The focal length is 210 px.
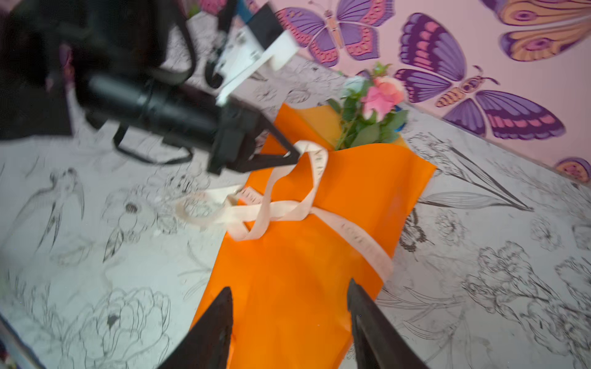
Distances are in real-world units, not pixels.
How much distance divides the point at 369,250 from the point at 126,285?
1.130 ft

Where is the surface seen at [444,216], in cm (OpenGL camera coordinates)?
(28.2, -6.4, -38.0)

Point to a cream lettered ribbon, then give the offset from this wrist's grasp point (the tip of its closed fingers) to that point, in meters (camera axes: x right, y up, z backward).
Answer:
(361, 243), offset (0.091, -0.025, -0.169)

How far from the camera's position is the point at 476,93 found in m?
0.452

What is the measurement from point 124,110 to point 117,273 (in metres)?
0.260

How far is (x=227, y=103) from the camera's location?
17.5cm

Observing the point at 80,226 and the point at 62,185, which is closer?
the point at 80,226

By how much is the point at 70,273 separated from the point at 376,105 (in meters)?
0.545

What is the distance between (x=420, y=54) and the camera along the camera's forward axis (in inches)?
18.04

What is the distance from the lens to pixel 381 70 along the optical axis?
18.51 inches

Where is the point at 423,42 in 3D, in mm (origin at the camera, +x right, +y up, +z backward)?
(284, 272, -442)

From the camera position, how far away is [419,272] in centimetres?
33.3

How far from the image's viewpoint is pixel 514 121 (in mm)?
451

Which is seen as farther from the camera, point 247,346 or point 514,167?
point 514,167

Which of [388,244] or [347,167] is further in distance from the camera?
[347,167]

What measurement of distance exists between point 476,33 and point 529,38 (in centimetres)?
7.8

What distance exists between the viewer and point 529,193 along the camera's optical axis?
1.356ft

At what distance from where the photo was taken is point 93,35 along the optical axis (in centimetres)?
13.2
